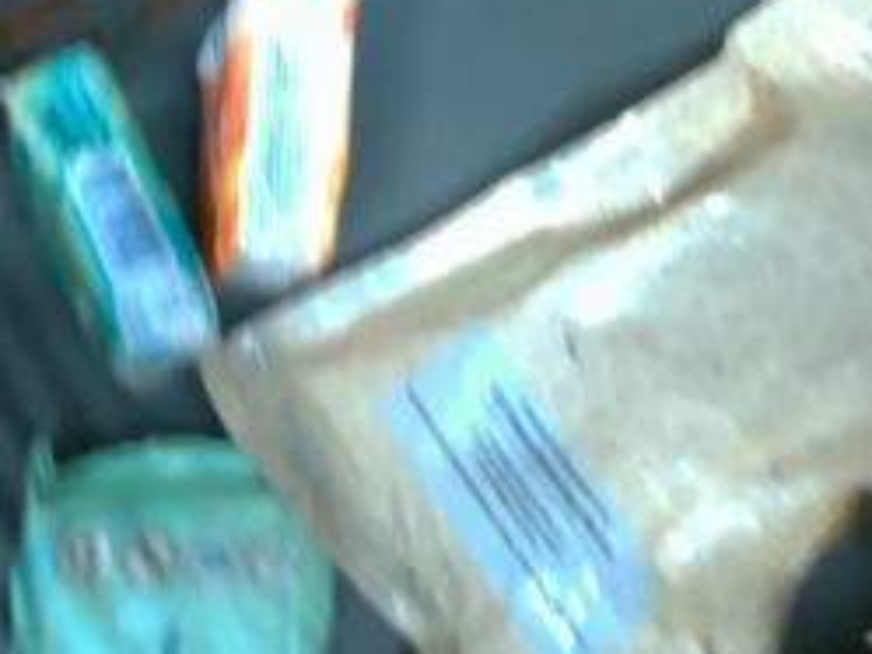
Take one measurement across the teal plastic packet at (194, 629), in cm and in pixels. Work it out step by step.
Real span ≈ 7.5 cm
Opposite edges: (15, 629), (327, 629)
Span in pixels = 327 - 15 = 312 px
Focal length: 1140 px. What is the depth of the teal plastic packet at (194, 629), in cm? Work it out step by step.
Depth = focal length * real span / span in pixels = 1140 * 7.5 / 312 = 27.4 cm
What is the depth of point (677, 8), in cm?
33.2
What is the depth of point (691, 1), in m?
0.333
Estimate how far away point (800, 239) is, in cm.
27.9
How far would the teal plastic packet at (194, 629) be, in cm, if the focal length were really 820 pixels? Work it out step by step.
Depth = focal length * real span / span in pixels = 820 * 7.5 / 312 = 19.7 cm
